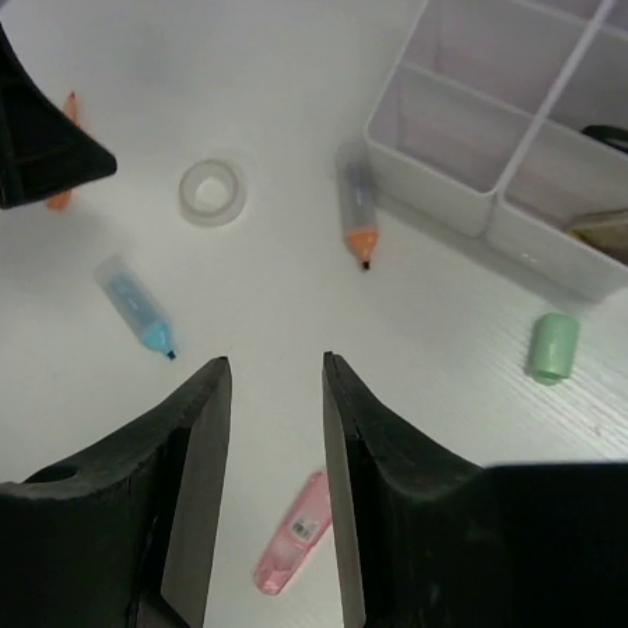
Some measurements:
distance, fingertips to the organiser @ (x=526, y=51): 12 inches
the pink marker @ (x=309, y=516) depth: 14 inches
